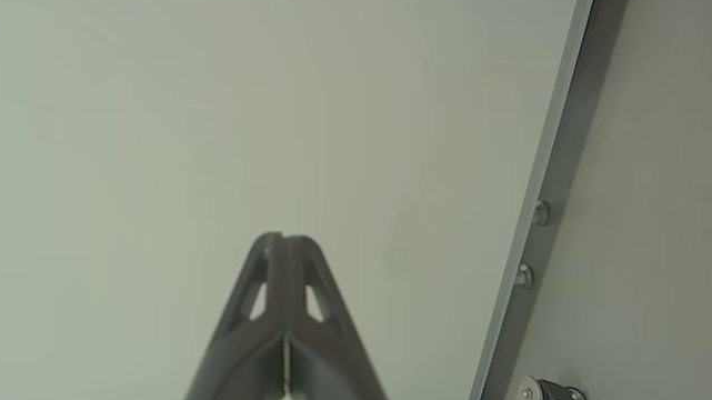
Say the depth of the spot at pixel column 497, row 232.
about 807 millimeters

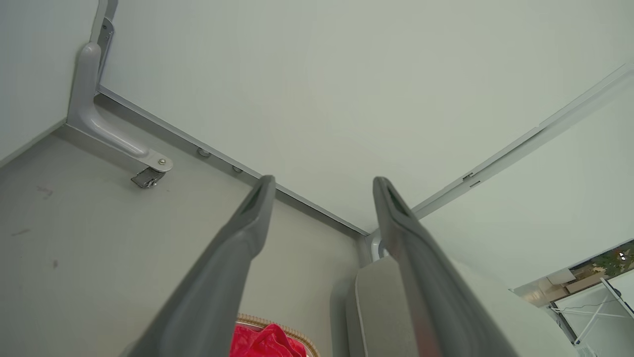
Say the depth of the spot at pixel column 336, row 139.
about 660 millimeters

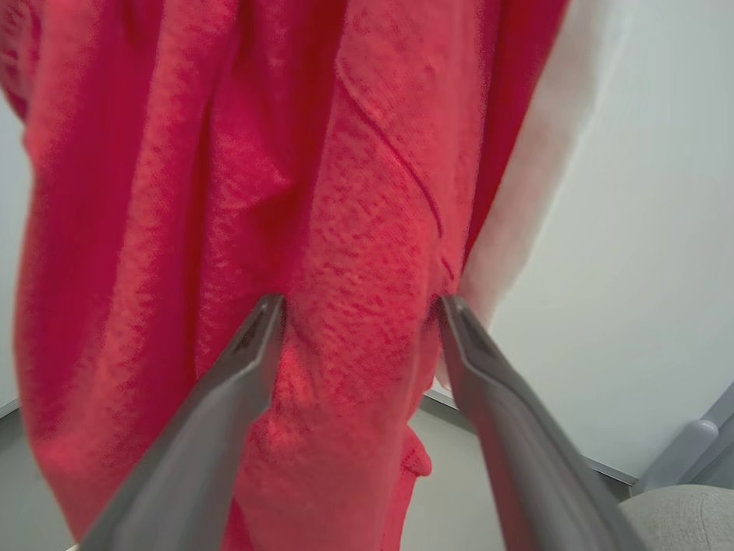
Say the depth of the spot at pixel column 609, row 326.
about 568 millimeters

